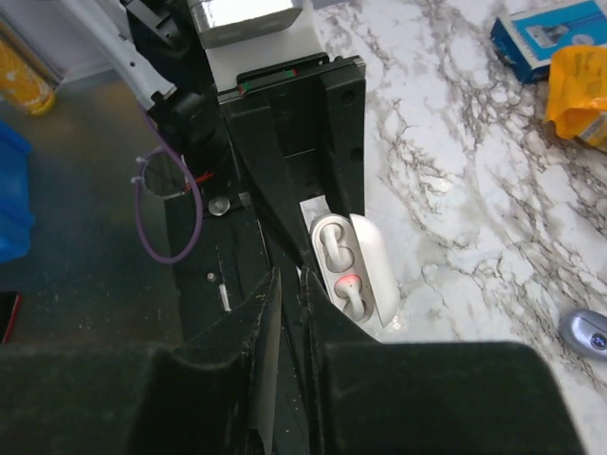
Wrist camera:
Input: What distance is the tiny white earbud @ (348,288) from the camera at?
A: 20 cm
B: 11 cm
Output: A
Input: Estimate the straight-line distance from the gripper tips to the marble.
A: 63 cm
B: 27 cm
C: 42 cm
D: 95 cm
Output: C
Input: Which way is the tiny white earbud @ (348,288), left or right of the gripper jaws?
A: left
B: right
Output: B
